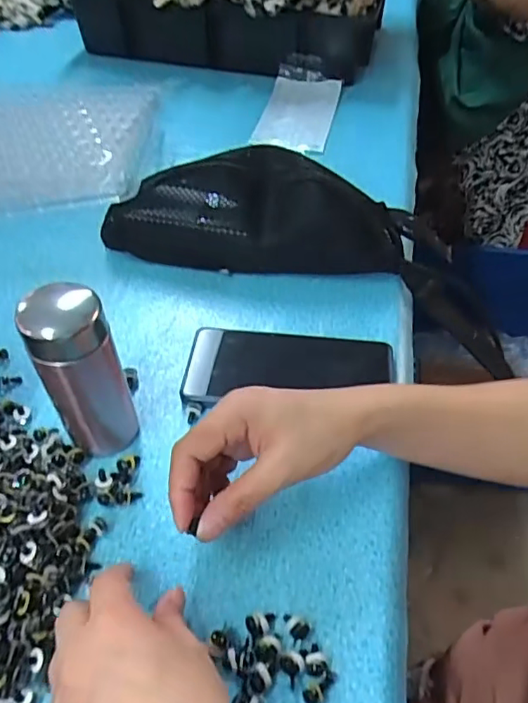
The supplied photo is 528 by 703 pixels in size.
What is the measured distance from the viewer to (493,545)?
1094mm

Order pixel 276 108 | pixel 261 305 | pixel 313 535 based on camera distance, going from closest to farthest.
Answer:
pixel 313 535 → pixel 261 305 → pixel 276 108

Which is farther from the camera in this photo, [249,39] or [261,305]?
[249,39]

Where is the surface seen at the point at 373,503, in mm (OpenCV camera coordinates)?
(77, 107, 386)

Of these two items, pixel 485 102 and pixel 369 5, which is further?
pixel 485 102

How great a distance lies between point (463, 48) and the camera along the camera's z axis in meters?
1.119

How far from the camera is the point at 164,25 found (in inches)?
30.14

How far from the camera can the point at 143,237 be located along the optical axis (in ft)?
1.799

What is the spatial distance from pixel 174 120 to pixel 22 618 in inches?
23.55

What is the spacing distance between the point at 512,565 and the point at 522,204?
0.819 m

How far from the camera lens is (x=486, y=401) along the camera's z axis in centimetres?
38.8

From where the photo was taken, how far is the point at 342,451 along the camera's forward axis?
336mm

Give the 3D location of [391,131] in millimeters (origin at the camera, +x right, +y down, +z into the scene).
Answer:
(196, -334, 869)

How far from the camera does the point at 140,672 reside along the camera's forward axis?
241 millimetres

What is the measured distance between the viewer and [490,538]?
1097 millimetres

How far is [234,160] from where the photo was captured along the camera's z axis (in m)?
0.531

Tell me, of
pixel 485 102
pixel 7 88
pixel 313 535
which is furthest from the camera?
pixel 485 102

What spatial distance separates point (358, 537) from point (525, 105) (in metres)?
1.152

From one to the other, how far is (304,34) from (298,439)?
2.108 ft

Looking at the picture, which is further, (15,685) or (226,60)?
(226,60)

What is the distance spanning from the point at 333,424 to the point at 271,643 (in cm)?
13.2

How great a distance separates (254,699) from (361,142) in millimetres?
789

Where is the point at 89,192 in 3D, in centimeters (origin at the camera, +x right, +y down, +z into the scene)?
(-16.0, -14.6, 54.1)
